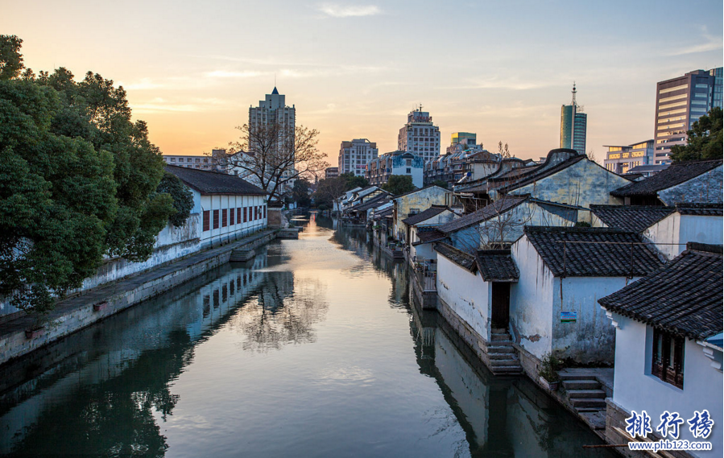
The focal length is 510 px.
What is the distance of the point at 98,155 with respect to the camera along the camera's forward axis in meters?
13.7

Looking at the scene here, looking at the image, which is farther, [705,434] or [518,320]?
[518,320]

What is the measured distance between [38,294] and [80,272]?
3.45 feet

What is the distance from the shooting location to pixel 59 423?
1032 cm

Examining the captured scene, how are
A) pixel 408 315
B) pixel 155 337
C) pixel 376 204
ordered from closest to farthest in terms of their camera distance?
1. pixel 155 337
2. pixel 408 315
3. pixel 376 204

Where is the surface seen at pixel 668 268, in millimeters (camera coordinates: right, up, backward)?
(5354, -690, -9008)

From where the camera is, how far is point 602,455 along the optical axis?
912 cm

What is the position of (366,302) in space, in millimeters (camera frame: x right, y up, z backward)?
(170, -3094, -21734)

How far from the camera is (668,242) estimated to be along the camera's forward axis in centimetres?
1236

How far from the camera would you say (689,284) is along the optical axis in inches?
323

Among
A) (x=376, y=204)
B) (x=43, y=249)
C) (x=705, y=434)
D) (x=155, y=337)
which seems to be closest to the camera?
(x=705, y=434)

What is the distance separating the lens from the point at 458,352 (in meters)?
15.4

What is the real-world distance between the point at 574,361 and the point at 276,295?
47.7 ft

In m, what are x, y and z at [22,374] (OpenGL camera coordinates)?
(-8.22, -3.53, -12.45)

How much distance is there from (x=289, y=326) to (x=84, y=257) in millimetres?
7444

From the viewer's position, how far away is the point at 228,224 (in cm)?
3784

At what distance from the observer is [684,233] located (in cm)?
1204

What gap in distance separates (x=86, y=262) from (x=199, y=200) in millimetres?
19001

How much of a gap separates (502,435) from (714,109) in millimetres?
26758

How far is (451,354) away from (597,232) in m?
5.51

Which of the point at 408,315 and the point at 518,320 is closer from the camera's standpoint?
the point at 518,320

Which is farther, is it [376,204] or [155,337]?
[376,204]

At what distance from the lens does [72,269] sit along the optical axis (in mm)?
11531
